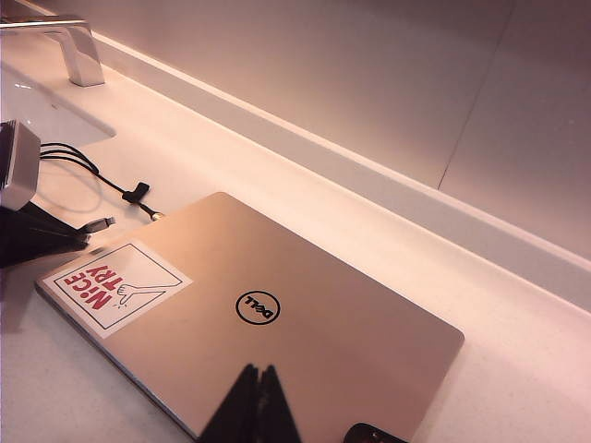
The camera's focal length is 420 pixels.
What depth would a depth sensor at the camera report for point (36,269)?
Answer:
0.40 m
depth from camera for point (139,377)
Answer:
0.31 m
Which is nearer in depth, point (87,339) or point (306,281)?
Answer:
Point (87,339)
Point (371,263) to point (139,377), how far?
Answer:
0.28 m
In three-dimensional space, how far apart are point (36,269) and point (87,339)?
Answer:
0.11 m
